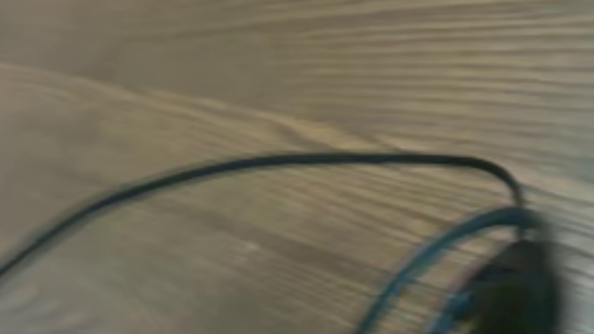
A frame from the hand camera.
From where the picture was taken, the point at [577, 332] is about 0.309 meters away.
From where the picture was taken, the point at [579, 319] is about 0.310 meters away.
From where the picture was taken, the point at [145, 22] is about 0.580 meters away.
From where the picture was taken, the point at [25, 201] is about 0.589 meters away.
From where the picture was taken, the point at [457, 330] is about 0.343 meters away.
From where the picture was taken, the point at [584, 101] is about 0.343 meters away.
